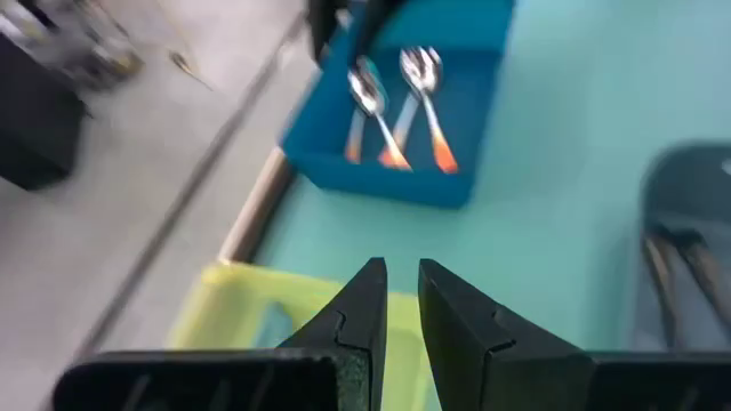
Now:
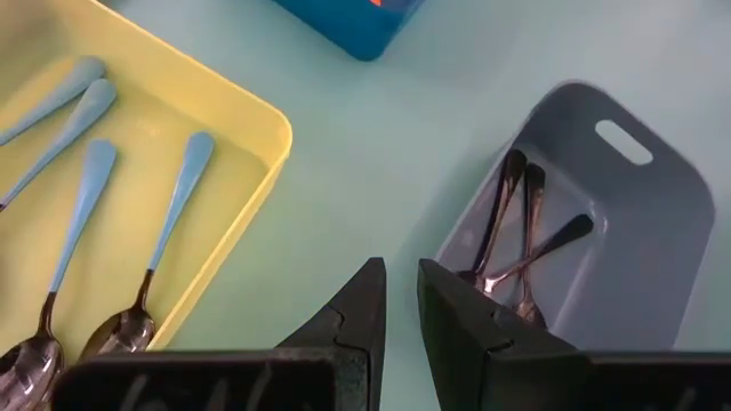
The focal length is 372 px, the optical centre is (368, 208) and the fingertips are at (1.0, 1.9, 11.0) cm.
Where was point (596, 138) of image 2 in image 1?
[726, 176]
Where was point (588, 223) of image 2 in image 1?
out of view
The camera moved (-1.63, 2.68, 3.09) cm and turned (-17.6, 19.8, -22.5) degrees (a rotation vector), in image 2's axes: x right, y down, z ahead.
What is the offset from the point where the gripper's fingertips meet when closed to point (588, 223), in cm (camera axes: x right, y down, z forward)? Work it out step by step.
In image 1: out of view, so can't triangulate
Estimated depth ≈ 30.7 cm
Right of the camera ≈ 18.4 cm
Down from the camera ≈ 1.2 cm
Offset = (right, down, depth) - fingertips = (18.4, 1.2, 30.7) - (1.0, 1.9, 11.0) = (17.4, -0.7, 19.7) cm
Between the fingers? no
